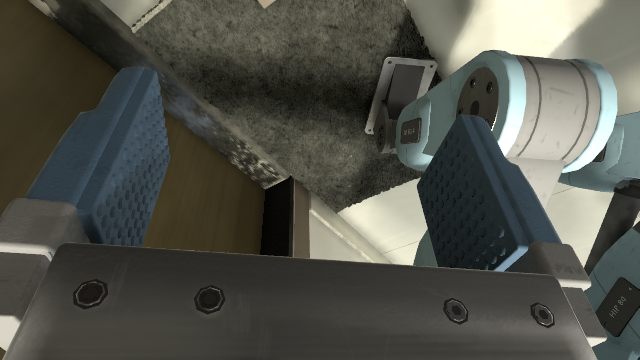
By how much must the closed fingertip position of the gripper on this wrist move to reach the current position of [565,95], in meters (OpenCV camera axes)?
(0.248, -0.069, 0.241)

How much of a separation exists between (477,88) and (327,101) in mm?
533

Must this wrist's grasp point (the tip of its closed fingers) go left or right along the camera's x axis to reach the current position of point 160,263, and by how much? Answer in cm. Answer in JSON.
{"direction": "left", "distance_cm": 2.3}

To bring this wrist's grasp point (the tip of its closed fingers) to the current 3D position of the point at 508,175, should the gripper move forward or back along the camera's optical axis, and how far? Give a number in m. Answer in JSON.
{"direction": "back", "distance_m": 0.024}

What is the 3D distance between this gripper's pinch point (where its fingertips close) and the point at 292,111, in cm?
83.3

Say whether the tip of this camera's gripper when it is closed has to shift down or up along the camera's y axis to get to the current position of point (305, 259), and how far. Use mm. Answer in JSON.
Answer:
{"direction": "down", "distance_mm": 30}

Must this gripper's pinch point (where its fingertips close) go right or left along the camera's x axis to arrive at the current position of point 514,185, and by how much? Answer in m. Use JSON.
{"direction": "right", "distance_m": 0.058}

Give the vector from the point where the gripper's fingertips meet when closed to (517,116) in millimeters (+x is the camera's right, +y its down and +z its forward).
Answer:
(197, -47, 235)

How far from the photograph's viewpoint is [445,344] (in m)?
0.06

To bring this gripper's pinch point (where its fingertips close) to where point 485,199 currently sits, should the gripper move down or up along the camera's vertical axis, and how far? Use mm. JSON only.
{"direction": "down", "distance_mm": 20}

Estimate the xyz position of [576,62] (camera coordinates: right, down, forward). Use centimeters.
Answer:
(27.6, -12.6, 40.2)

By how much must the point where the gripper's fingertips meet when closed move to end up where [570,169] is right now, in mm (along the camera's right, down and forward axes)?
(284, 3, 287)

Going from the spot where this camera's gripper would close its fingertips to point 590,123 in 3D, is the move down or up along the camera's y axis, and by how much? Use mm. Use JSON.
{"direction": "up", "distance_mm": 42}

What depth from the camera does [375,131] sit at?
0.93m

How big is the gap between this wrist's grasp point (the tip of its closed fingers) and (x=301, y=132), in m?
0.88

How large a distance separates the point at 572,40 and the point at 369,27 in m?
0.46

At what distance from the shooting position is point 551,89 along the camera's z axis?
371 mm

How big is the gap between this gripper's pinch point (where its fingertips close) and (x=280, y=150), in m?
0.92

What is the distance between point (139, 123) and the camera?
9.8cm

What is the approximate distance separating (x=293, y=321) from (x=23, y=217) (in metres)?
0.05
